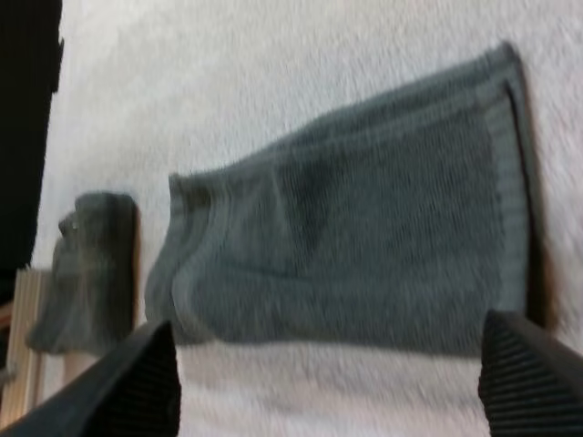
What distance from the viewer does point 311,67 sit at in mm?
365

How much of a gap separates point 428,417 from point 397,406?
18 mm

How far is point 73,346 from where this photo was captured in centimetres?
50.8

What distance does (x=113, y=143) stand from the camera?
568mm

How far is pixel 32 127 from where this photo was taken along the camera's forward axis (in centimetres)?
71.0

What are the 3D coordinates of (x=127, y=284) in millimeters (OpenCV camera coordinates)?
(-149, 50, 488)

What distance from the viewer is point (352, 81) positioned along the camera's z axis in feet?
1.107

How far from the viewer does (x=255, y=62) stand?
0.412 m

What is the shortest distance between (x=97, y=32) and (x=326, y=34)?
0.381m

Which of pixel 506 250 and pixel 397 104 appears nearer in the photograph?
pixel 506 250

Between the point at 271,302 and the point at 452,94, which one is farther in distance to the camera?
the point at 271,302

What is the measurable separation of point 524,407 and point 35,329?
0.556m

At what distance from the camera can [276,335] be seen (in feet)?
1.072

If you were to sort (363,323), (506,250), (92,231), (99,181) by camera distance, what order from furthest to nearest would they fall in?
(99,181) > (92,231) > (363,323) > (506,250)

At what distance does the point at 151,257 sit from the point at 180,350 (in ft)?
0.308

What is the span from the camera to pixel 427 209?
0.286 meters

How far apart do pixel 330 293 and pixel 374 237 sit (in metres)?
0.040

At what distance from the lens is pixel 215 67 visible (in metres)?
0.450

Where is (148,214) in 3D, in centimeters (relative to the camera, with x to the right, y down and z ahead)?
(-13.4, -1.1, 49.6)

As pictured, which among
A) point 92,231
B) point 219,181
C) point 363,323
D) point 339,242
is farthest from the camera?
point 92,231

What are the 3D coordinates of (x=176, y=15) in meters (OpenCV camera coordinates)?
(-0.111, -0.193, 0.508)

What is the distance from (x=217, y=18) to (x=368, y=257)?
26.2 cm
